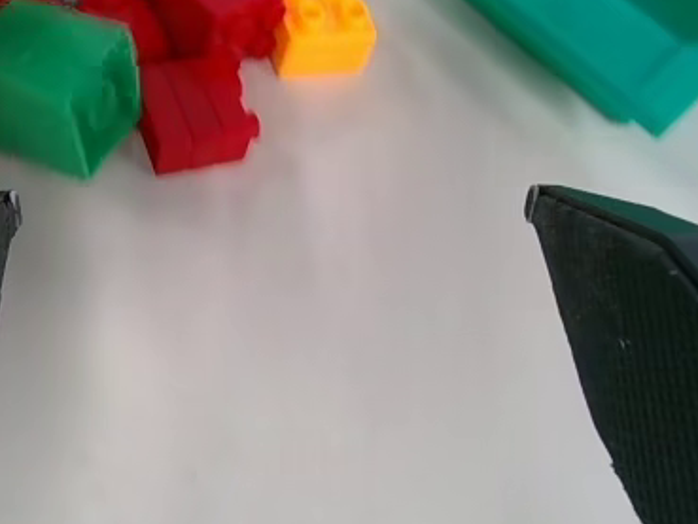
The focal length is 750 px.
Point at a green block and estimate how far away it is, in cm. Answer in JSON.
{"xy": [46, 80], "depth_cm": 18.5}
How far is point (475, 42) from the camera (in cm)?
27.9
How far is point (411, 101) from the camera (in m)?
0.256
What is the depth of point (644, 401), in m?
0.075
